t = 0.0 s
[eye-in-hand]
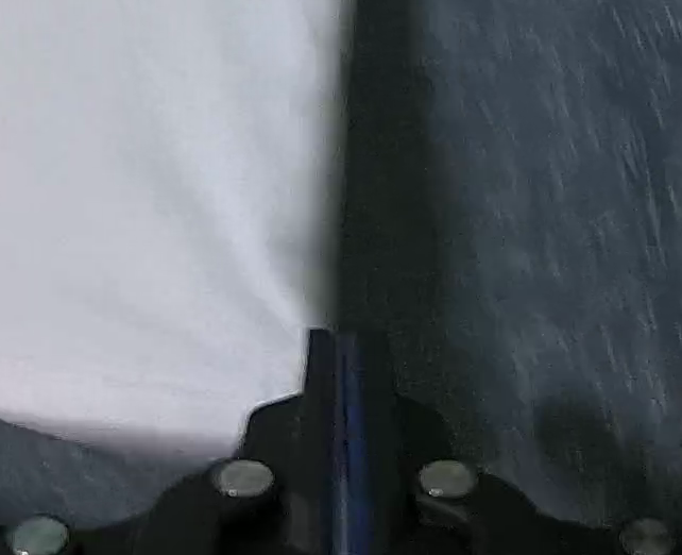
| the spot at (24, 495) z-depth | 289 millimeters |
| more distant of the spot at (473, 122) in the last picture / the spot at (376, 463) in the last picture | the spot at (473, 122) in the last picture |
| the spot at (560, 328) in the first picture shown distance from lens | 201 millimeters |
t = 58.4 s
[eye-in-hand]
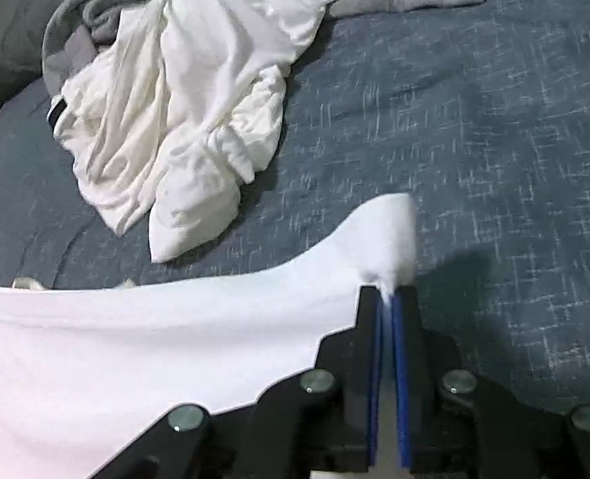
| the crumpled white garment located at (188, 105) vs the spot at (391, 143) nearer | the spot at (391, 143) |
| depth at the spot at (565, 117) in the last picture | 174 millimeters |
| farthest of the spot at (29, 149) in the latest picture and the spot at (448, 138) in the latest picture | the spot at (29, 149) in the latest picture |
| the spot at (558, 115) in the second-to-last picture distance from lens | 221 millimeters |
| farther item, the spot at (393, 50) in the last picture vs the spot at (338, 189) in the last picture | the spot at (393, 50) in the last picture |
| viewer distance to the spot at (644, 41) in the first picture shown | 213 millimeters |
